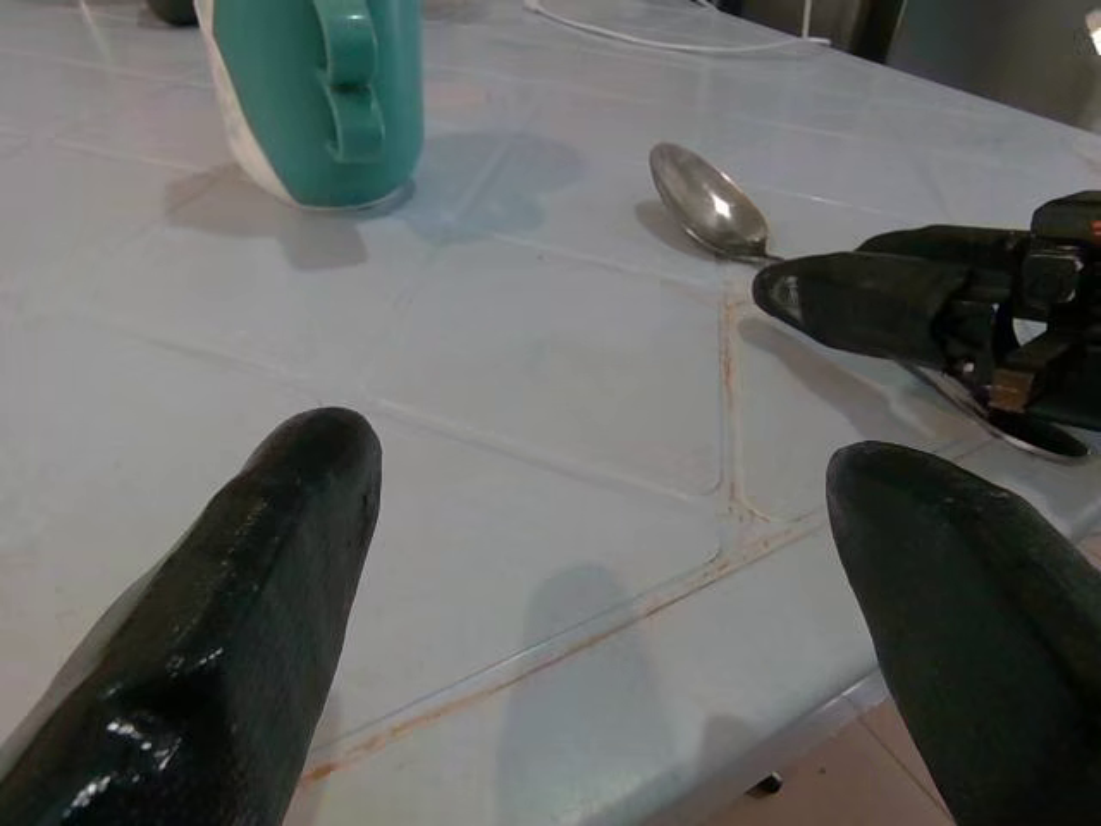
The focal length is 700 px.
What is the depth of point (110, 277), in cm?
24.1
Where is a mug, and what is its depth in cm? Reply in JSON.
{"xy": [319, 81], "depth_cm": 23.5}
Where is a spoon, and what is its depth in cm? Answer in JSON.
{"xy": [709, 205], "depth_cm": 27.8}
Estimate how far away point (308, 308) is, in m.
0.232
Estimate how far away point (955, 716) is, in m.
0.073
